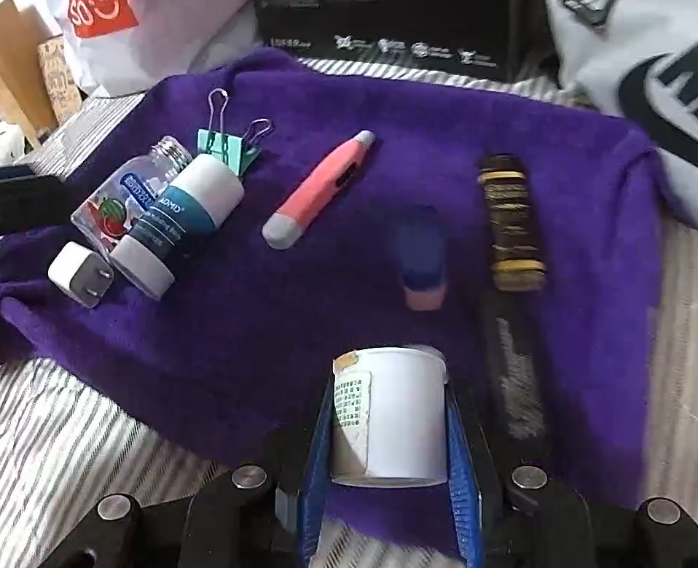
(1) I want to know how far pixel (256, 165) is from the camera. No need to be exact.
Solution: 26 centimetres.
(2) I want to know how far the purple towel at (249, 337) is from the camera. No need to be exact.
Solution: 20 centimetres.
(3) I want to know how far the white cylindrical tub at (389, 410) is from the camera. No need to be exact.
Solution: 10 centimetres.
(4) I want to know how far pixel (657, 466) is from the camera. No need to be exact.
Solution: 14 centimetres.
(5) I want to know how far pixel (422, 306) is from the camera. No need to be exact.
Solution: 18 centimetres.
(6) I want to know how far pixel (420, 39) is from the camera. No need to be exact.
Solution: 28 centimetres.
